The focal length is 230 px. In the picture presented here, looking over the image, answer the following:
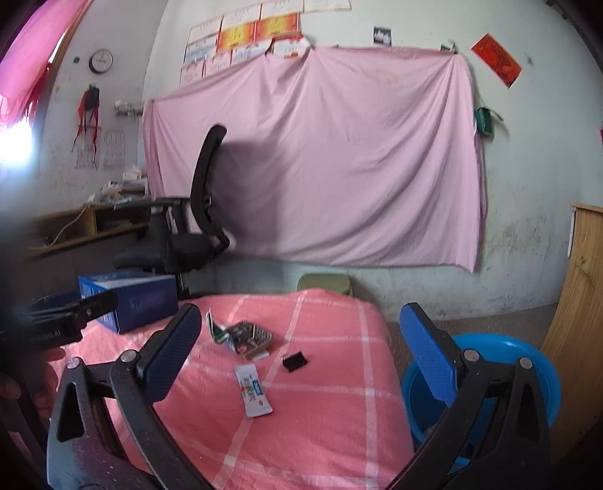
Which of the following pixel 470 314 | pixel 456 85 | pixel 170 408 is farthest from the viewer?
pixel 470 314

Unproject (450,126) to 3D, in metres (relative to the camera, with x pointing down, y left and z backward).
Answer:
(-0.547, -0.736, -0.831)

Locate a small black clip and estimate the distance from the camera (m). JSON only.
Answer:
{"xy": [295, 362], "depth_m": 0.239}

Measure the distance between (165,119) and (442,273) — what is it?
186.1 centimetres

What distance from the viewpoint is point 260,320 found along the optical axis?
1.147ft

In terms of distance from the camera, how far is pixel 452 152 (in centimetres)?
86.6

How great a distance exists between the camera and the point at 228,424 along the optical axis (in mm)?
148

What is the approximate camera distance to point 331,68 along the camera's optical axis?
931mm

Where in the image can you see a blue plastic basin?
(548, 384)

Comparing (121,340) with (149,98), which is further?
(149,98)

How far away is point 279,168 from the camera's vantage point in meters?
1.097

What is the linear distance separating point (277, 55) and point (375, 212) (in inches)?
39.97

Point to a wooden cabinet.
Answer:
(580, 294)

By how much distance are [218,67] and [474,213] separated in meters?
1.643

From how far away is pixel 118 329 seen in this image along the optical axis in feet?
0.846

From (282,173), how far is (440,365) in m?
1.110

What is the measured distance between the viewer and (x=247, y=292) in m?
1.324

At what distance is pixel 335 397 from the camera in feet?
0.600

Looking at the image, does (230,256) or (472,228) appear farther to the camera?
(230,256)

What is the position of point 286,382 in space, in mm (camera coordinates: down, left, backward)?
(149, 12, -211)

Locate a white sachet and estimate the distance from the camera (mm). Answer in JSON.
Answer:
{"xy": [253, 390], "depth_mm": 193}
